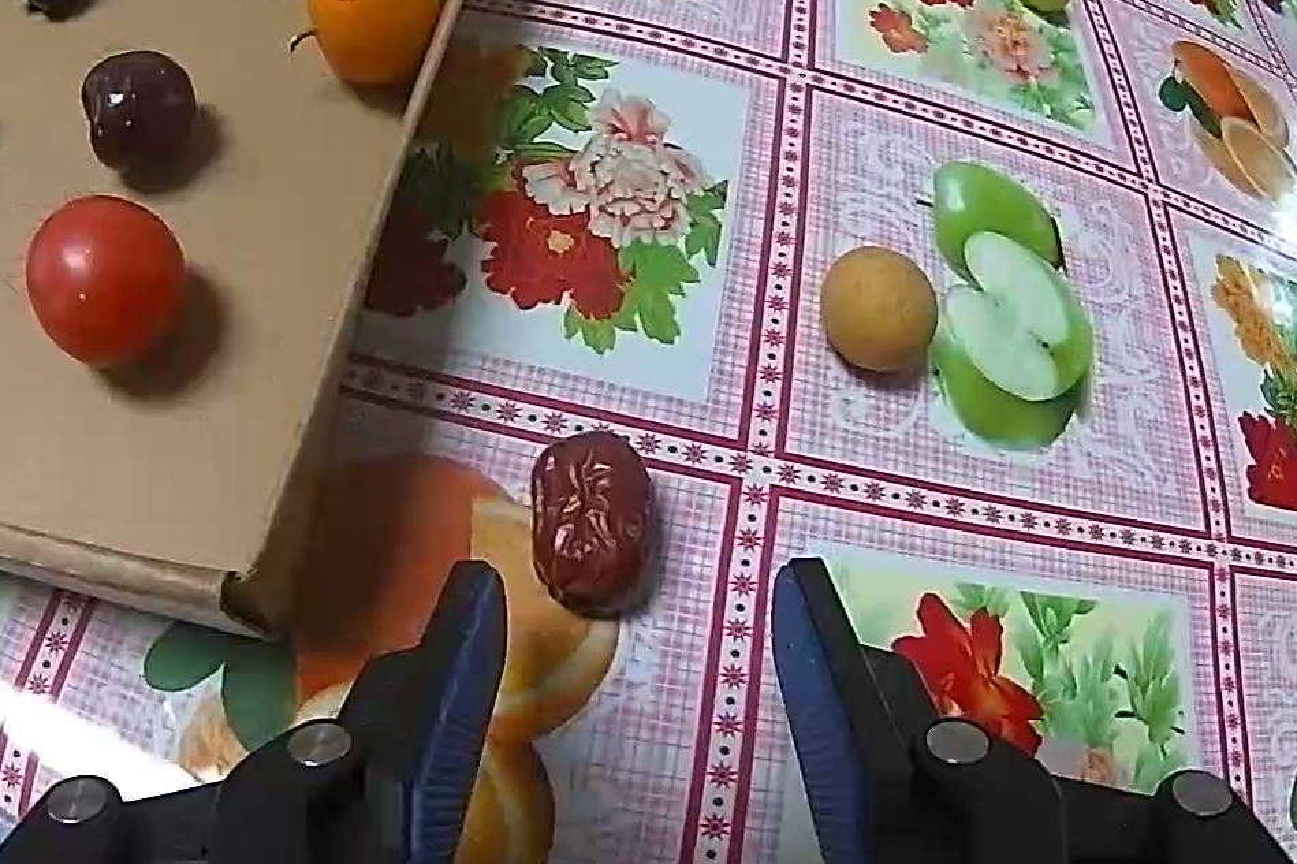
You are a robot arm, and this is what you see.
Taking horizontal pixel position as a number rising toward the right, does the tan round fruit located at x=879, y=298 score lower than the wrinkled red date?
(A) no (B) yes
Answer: A
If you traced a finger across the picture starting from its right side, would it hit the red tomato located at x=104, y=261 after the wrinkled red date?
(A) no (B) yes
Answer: B
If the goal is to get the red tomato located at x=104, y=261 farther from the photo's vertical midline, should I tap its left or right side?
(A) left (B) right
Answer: B
